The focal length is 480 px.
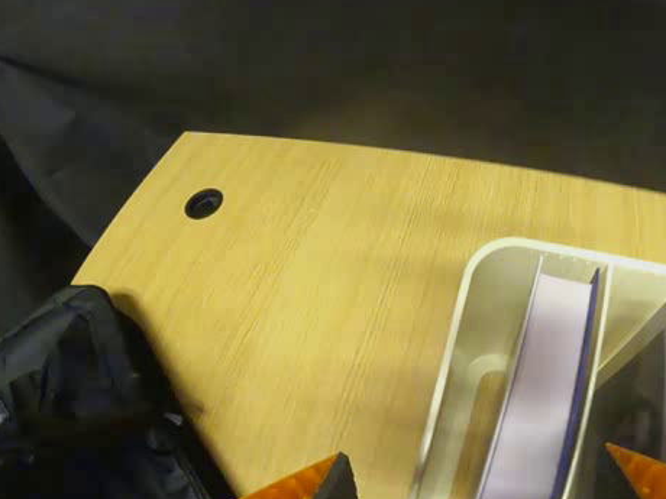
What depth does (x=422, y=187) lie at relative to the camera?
52.9 cm

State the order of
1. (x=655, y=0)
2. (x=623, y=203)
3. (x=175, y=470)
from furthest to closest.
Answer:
1. (x=623, y=203)
2. (x=175, y=470)
3. (x=655, y=0)

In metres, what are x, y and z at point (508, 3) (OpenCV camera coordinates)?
(0.125, -0.226, 0.306)

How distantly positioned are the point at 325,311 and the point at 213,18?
362mm

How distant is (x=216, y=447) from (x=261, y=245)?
25.1 cm

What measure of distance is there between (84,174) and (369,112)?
0.442 m

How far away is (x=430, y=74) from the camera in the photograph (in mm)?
425

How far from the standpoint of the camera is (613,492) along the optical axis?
0.361 feet

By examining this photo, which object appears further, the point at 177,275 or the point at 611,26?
the point at 177,275

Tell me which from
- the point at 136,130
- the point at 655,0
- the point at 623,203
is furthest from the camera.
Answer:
the point at 136,130

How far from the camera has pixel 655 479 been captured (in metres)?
0.095

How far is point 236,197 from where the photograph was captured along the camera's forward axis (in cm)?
58.4

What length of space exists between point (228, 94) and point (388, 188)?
24.1 cm

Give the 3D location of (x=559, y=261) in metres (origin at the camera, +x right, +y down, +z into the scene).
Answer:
(0.133, 0.007, 0.252)

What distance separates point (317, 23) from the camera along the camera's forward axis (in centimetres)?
40.9

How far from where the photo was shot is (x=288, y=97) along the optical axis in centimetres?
52.4

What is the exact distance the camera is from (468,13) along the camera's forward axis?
1.088ft

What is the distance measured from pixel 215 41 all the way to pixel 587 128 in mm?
407

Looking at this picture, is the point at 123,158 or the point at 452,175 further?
the point at 123,158

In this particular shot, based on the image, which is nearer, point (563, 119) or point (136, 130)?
point (563, 119)

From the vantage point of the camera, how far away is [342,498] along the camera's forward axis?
0.429 ft

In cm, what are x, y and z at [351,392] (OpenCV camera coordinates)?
(1.1, 14.2, 39.4)

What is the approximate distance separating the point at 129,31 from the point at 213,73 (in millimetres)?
134
